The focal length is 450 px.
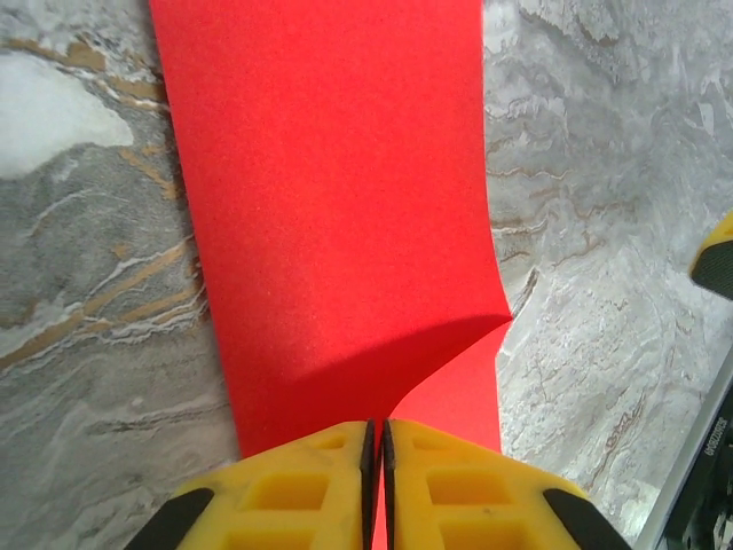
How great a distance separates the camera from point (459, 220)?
138mm

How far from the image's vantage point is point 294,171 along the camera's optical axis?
10.0 cm

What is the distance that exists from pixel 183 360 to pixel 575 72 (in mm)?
180

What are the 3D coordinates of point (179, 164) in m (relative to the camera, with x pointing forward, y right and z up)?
(0.086, -0.037, 0.021)

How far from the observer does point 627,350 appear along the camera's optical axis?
23.4cm

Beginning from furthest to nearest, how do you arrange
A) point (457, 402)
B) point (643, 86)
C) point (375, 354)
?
point (643, 86) → point (457, 402) → point (375, 354)

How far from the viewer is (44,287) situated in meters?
0.074

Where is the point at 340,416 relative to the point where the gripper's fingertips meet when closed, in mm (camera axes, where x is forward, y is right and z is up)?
(19, -9, 0)

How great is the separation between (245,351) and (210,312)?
0.011m

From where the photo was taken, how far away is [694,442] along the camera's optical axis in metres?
0.326

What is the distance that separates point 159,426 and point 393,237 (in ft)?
0.230

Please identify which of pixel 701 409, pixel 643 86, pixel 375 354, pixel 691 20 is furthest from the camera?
pixel 701 409

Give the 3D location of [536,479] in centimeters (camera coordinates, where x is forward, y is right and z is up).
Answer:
(6.5, 2.4, -2.9)

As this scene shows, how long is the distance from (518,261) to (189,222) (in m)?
0.116

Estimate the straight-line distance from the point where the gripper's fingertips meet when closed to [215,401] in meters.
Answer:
0.035

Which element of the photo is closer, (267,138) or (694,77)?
(267,138)

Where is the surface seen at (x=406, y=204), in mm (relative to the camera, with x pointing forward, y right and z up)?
(123, 9, 19)

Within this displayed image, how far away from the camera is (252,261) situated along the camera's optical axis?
0.095 meters

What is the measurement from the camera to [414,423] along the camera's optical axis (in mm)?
85

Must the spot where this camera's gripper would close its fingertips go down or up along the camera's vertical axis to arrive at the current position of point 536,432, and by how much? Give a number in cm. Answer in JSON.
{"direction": "down", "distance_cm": 2.8}

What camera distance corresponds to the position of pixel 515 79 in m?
0.155

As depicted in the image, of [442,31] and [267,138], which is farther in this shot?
[442,31]

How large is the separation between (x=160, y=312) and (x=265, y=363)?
24mm

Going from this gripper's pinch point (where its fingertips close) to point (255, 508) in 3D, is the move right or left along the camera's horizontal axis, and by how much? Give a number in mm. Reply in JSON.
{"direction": "left", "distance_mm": 17}

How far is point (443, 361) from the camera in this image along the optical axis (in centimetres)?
13.7

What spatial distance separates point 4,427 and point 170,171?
0.051 m
